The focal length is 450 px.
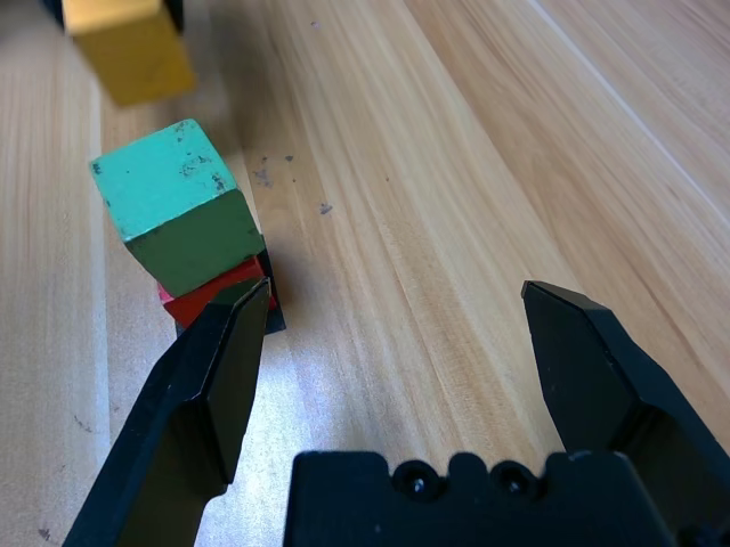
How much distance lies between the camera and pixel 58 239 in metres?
0.240

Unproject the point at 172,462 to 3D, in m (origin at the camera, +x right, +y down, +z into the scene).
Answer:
(-0.031, 0.032, 0.075)

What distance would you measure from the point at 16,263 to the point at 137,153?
0.131m

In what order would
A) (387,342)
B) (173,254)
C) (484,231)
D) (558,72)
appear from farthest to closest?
(558,72) > (484,231) > (387,342) > (173,254)

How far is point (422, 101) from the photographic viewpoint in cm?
28.4

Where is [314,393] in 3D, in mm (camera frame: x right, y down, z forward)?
(-20, 52, 195)

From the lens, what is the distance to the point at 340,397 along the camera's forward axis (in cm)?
19.3

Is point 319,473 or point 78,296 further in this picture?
point 78,296

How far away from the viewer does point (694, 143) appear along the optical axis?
25.3 cm

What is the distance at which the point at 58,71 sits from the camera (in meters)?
0.312

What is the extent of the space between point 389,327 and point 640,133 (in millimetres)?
191

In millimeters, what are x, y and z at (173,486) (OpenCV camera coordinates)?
(-31, 36, 75)

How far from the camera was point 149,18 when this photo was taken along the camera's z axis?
0.648 feet

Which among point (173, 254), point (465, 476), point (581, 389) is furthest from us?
point (173, 254)

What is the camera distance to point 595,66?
294 mm

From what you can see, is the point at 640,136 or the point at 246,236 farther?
the point at 640,136

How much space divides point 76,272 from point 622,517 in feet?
0.821

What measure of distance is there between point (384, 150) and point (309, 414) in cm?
15.5

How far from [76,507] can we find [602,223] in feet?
0.878

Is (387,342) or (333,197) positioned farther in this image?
(333,197)

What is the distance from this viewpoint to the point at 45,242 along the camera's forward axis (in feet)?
0.785

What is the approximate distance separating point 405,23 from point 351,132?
11.8 centimetres

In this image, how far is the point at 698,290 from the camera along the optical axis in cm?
20.4
